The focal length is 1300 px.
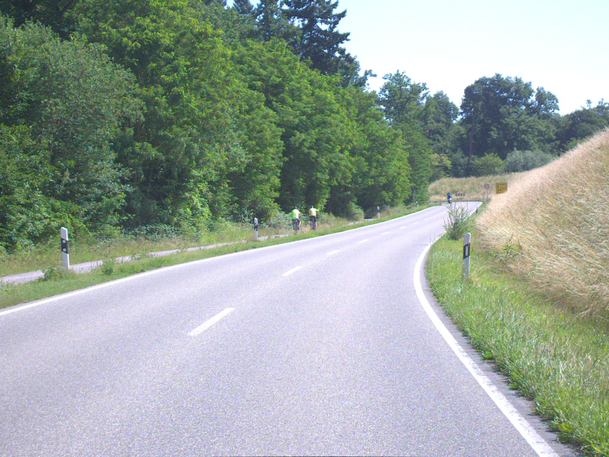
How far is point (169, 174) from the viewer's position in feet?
200

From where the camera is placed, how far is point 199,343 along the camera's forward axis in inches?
562

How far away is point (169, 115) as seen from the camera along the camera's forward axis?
2183 inches

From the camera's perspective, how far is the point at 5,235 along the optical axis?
135 feet

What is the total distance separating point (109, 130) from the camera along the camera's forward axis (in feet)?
170

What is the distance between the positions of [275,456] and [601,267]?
12.4m

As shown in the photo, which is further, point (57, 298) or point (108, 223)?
point (108, 223)

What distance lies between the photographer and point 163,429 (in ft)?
29.0

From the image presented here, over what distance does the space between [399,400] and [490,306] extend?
778 cm

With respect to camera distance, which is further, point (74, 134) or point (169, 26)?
point (169, 26)

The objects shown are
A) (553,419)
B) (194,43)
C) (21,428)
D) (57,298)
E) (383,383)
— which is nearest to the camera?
(21,428)

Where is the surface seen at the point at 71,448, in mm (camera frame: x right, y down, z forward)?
(-1456, 1364, 8153)

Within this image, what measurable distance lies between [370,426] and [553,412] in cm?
142

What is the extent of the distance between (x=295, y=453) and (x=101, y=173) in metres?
43.5

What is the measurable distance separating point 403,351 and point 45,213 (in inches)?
1279

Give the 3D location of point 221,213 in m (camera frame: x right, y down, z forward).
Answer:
(-4.40, -0.81, 69.38)

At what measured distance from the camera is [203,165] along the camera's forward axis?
61.2 metres

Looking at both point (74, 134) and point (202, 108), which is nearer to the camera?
point (74, 134)

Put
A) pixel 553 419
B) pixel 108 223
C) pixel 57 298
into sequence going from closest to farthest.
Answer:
pixel 553 419, pixel 57 298, pixel 108 223

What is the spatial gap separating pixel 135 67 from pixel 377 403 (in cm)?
4159

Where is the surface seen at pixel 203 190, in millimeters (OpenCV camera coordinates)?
(-4964, -1844, 64025)

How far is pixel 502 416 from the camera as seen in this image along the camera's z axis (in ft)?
31.7

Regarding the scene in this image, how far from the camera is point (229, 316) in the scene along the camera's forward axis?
1764 cm
